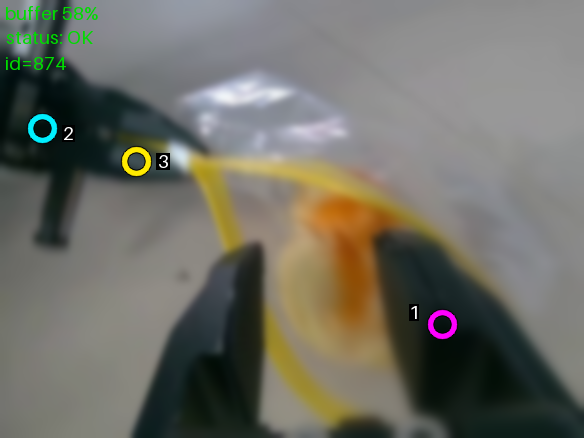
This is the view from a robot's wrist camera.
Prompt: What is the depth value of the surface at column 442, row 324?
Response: 2.5 inches.

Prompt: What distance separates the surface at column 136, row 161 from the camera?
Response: 7.3 inches.

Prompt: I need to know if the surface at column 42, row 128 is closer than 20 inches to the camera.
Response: Yes.

